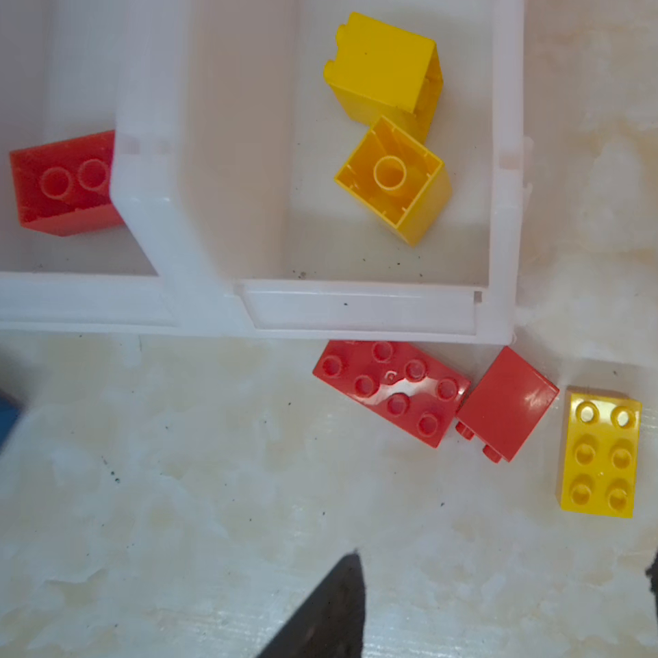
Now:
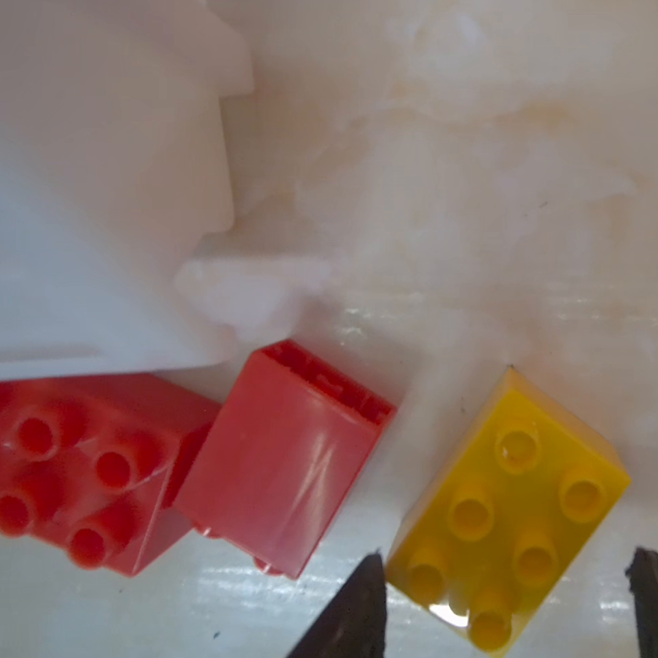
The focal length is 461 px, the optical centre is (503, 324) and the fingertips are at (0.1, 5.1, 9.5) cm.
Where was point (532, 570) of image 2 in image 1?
[617, 478]
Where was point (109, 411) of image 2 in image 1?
[440, 366]
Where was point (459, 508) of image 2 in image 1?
[582, 437]
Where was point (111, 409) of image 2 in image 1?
[441, 366]
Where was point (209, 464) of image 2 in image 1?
[476, 400]
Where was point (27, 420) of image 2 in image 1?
[412, 363]
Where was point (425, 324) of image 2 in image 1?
[574, 346]
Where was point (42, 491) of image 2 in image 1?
[409, 398]
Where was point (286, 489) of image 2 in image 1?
[511, 416]
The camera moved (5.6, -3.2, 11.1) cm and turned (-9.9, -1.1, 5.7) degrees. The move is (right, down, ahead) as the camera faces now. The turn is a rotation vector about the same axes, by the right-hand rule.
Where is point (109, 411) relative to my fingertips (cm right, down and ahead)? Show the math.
Same point in image 1: (440, 366)
Lens distortion: small
Without the rotation = (440, 366) rotated by (9.9, 1.1, -5.7) degrees = (450, 292)
Disparity in x = 450 − 109 = 341 px
Pixels from centre = 450 − 503 = -53 px
Depth = (focal length × move right − pixels from centre × move ahead) / disparity = (461 × 5.6 − (-53) × 11.1) / 341 = (2581.6 − (-588.3)) / 341 = 3169.9 / 341 = 9.3 cm
Right of the camera ≈ -8.0 cm
Down from the camera ≈ 1.6 cm
From the fingertips = (right, down, depth) − fingertips = (-8.0, 1.6, 9.3) − (0.1, 5.1, 9.5) = (-8.1, -3.5, -0.2) cm
Is that point where the fingertips would close? no
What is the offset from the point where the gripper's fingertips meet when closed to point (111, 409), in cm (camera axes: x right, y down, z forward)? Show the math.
Same point in image 1: (441, 366)
Lens distortion: small
Without the rotation = (441, 366) rotated by (9.9, 1.1, -5.7) degrees = (451, 292)
Disparity in x = 451 − 111 = 340 px
Pixels from centre = 451 − 503 = -52 px
Depth = (focal length × move right − pixels from centre × move ahead) / disparity = (461 × 5.6 − (-52) × 11.1) / 340 = (2581.6 − (-577.2)) / 340 = 3158.8 / 340 = 9.3 cm
Right of the camera = (x − centre x) × depth / focal length = (111 − 503) × 9.3 / 461 = -7.9 cm
Down from the camera = (y − centre y) × depth / focal length = (409 − 324) × 9.3 / 461 = 1.7 cm
From the fingertips = (right, down, depth) − fingertips = (-7.9, 1.7, 9.3) − (0.1, 5.1, 9.5) = (-8.0, -3.4, -0.2) cm
Is that point where the fingertips would close? no
